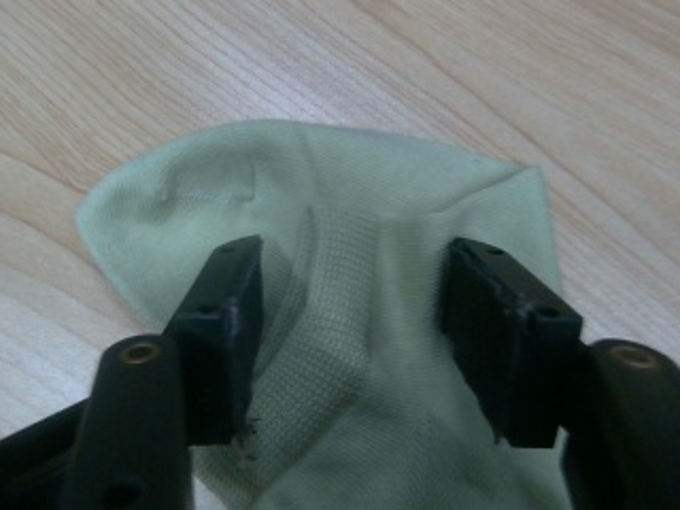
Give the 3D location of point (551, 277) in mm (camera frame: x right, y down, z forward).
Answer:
(44, 5, 100)

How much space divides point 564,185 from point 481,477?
0.077 meters

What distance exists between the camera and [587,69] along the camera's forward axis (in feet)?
0.437

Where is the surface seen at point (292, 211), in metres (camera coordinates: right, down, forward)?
(-0.009, -0.008, 0.090)

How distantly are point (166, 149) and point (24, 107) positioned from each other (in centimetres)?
6.5

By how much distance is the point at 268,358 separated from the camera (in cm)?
8.4

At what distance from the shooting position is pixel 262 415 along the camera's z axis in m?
0.083

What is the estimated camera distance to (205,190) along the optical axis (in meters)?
0.089

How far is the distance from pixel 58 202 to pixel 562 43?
14.4cm

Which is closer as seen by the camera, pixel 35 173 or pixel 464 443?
pixel 464 443

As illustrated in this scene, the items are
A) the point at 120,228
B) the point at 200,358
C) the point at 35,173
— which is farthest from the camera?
the point at 35,173

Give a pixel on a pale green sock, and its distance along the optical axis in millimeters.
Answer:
(370, 319), 86 millimeters

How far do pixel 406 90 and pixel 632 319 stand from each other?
0.267ft

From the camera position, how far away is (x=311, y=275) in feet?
0.278

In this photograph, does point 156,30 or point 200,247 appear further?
point 156,30

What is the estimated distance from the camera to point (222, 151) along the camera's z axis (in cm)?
8.6

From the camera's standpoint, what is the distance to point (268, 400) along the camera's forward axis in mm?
83

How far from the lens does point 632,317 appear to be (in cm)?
11.7
